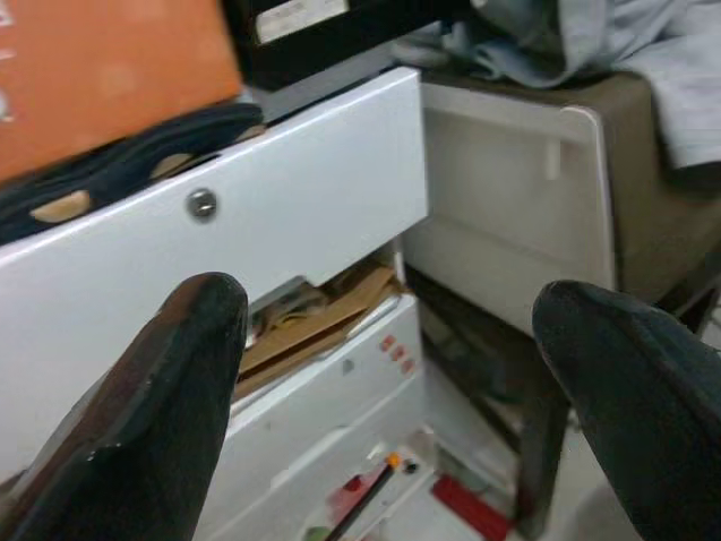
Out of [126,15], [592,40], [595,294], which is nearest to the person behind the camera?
[595,294]

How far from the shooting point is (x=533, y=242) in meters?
0.44

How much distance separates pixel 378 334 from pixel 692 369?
48.7cm

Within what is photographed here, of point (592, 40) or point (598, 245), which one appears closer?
point (592, 40)

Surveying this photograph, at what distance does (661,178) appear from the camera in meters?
0.34

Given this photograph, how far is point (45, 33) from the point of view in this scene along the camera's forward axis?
234 millimetres

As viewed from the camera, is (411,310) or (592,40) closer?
(592,40)

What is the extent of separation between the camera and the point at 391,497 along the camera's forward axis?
0.80 metres

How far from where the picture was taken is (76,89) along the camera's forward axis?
251mm

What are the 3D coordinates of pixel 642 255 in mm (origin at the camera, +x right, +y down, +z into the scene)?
(229, -12, 370)

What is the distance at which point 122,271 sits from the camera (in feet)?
0.96

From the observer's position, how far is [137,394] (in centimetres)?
6.0

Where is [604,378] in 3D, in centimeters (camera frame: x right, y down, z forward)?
(4.1, 1.8, 7.6)

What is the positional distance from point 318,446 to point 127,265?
0.38 metres

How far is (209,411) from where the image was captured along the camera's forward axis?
3.07 inches

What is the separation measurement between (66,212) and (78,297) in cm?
5.3

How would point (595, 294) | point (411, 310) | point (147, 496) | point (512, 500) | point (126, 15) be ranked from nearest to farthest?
point (147, 496)
point (595, 294)
point (126, 15)
point (411, 310)
point (512, 500)

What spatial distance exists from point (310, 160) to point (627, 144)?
22.8 centimetres

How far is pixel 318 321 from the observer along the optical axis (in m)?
0.49

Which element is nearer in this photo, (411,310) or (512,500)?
(411,310)

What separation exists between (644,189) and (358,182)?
219 mm

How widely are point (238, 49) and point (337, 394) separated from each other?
0.39 m

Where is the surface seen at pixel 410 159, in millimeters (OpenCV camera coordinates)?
(43, -98, 404)
